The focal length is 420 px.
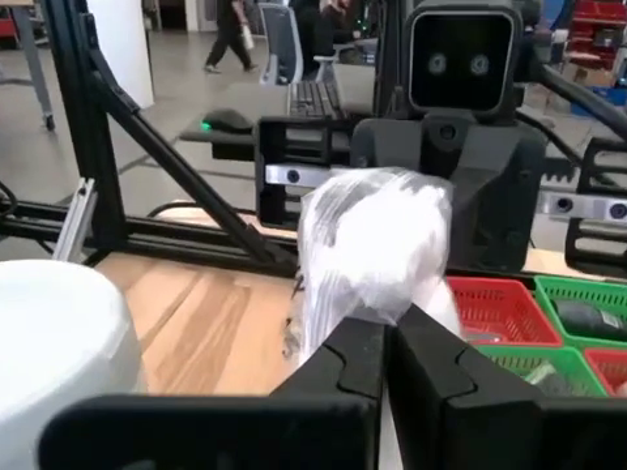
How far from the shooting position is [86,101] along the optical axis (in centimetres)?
50.4

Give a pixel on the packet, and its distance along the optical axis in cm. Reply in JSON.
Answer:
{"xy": [374, 248], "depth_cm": 10.4}

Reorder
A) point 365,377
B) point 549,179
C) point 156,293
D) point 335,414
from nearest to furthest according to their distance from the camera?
1. point 335,414
2. point 365,377
3. point 549,179
4. point 156,293

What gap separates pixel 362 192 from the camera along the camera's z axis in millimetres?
124

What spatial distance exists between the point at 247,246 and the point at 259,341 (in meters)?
0.14

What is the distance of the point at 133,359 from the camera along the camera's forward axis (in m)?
0.18

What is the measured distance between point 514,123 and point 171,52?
21.412ft

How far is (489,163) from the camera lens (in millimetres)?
161

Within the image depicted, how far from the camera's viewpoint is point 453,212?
5.44 inches

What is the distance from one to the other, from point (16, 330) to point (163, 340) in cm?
30.9

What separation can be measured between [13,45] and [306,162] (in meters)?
5.96

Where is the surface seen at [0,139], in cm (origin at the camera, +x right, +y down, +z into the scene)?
(-243.7, -75.0, 345.8)

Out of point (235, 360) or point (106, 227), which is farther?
point (106, 227)

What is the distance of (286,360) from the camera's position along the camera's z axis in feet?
1.43

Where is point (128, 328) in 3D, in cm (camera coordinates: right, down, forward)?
(-7.6, 3.9, 18.0)

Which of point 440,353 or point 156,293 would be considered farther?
point 156,293

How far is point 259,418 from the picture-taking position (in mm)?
35

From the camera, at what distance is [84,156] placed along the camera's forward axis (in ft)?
1.76
